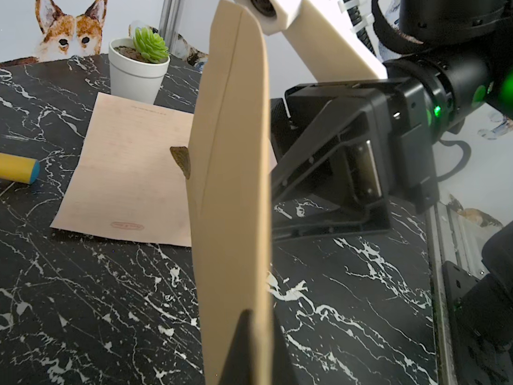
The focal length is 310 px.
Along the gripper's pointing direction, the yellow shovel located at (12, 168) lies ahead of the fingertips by 21.3 cm.
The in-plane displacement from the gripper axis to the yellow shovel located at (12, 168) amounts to 25.0 cm left and 7.2 cm down.
